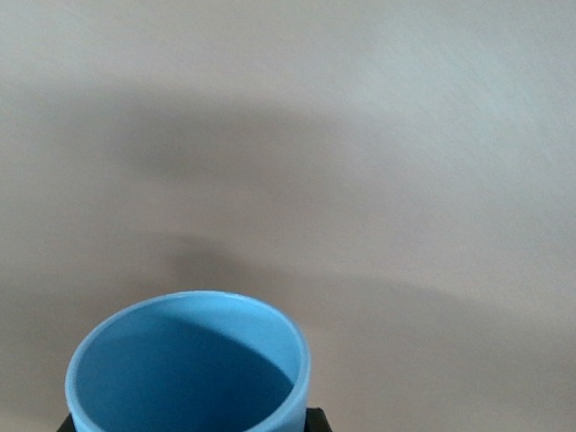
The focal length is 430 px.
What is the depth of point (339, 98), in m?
0.222
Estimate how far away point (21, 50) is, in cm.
25.0
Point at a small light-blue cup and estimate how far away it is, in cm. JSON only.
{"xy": [187, 386], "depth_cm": 18.1}
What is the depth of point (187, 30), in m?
0.227
